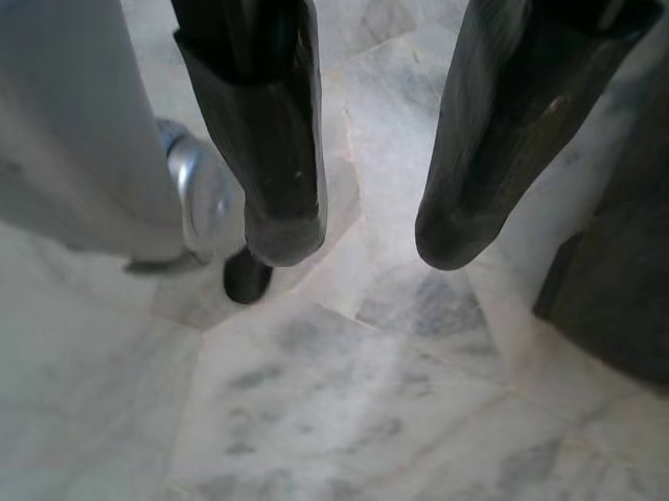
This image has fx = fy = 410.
The picture puts the point at (559,435) at a depth of 61.1 centimeters.
The distance of the point at (249,401) from the point at (559,435) is about 46.2 centimeters.
The point at (348,288) has a depth from the camera of 60.7 centimeters.
Between the point at (517,386) and the point at (370,122), the distance is 45.6 centimeters.
Measured point to point, the point at (348,288) and the point at (387,373) are 13.5 centimeters apart.
From the look of it, the point at (249,401) is 58.5 centimeters from the camera.
The camera is separated from the point at (378,208) by 62.0 centimeters.
The depth at the point at (517,386) is 61.1 centimeters.
